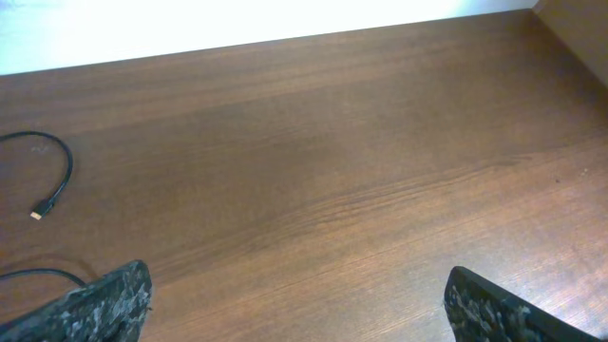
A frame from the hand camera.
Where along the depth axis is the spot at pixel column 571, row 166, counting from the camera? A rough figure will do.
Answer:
64 centimetres
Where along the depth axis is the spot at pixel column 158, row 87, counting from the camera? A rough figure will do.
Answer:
56 centimetres
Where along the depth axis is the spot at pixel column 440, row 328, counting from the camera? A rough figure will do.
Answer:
45 centimetres
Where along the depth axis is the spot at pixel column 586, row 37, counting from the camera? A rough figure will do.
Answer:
81 centimetres
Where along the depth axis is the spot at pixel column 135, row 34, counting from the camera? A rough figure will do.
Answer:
55 centimetres
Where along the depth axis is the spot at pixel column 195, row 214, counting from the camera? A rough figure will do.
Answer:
47 centimetres
